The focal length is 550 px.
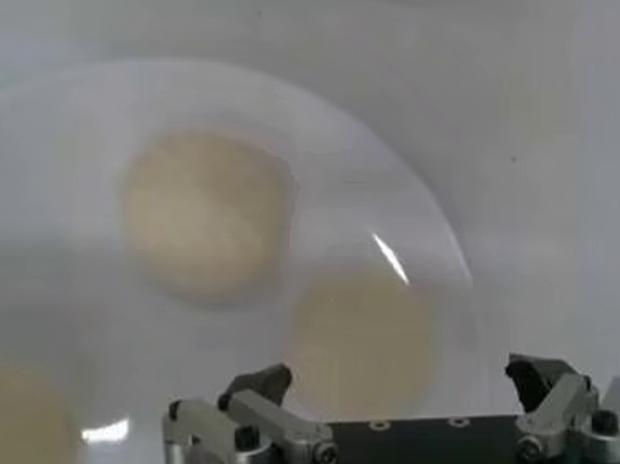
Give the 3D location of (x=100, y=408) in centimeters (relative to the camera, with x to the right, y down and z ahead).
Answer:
(-10.2, 8.7, 27.6)

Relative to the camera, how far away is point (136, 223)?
0.290 m

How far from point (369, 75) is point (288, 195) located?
101 millimetres

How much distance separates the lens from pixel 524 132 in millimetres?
371

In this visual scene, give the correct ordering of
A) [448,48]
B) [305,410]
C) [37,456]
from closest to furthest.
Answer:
[37,456] → [305,410] → [448,48]

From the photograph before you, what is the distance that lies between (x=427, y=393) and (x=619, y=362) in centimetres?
15.4

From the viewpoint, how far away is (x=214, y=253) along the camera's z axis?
0.299 metres

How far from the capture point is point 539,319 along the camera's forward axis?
0.351 meters

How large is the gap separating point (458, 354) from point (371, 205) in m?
0.108

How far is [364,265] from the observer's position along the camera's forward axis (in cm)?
31.8

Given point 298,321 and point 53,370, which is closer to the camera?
point 53,370

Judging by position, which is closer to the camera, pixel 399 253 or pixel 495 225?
pixel 399 253

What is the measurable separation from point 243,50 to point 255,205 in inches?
3.77

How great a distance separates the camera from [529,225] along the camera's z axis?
36.0cm

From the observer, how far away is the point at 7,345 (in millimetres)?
269

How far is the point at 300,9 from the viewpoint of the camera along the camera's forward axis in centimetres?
34.3

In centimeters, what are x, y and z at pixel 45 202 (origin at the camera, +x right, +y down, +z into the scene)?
(-12.7, -1.4, 27.8)

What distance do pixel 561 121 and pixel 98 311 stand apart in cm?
32.7

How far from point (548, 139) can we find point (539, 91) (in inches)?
1.41

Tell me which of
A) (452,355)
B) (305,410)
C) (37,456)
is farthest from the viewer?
(452,355)

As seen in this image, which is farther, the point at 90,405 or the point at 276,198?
the point at 276,198

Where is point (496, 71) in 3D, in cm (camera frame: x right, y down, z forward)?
(13.2, -11.3, 37.3)

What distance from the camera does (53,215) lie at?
28.0 cm
